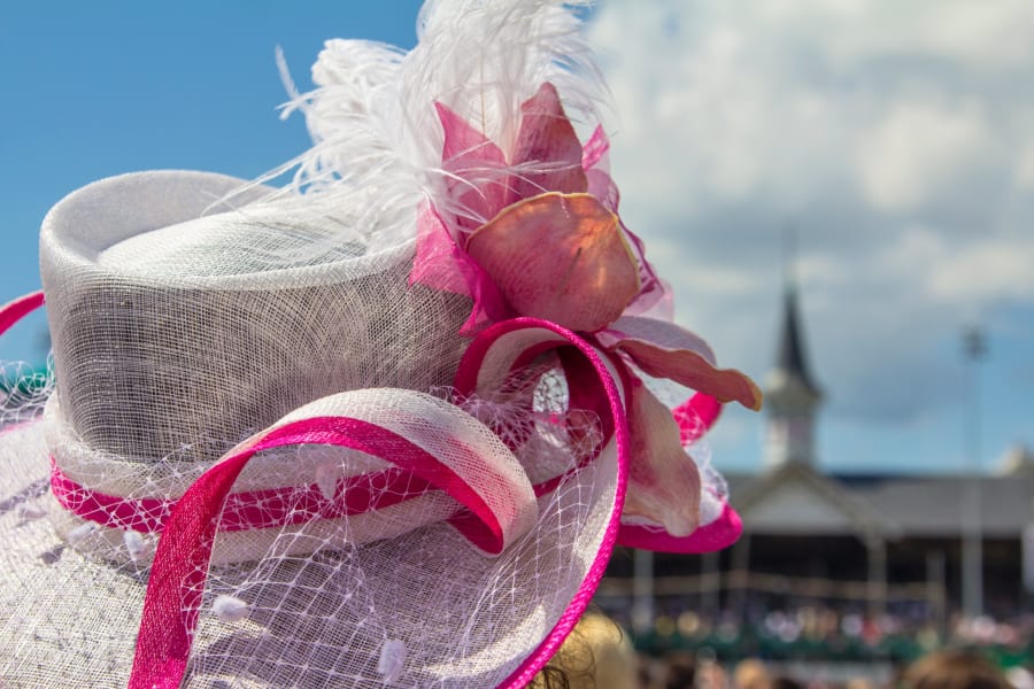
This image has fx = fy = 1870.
The distance of the hot pink ribbon trim at (244, 504) from the hat crown at (223, 312) is about 0.079 m.
In camera coordinates, the hat crown at (223, 312) has a depth of 0.768 m.
The range from the camera to the pink fabric flower at (572, 279) is 0.790 m.
At its longest, the pink fabric flower at (572, 279) measures roughly 0.213 m.
